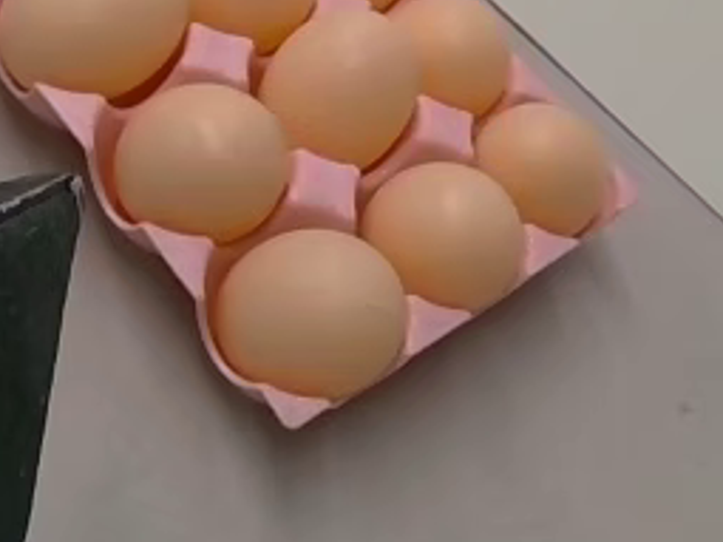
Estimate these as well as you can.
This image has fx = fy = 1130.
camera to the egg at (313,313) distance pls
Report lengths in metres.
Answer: 0.241
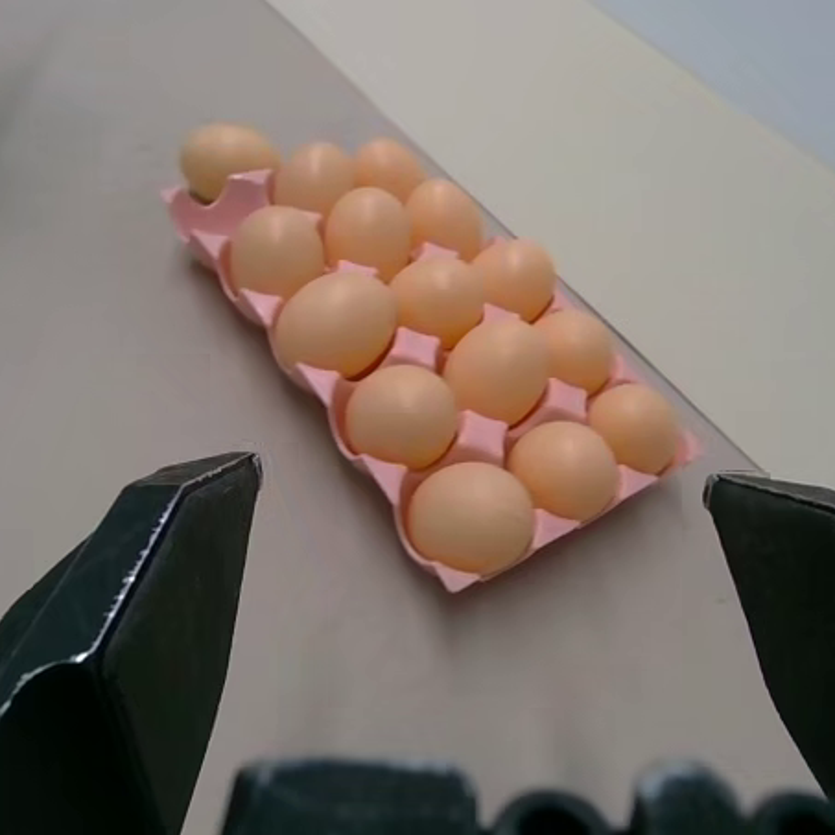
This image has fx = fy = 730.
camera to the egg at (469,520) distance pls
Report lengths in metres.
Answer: 0.234
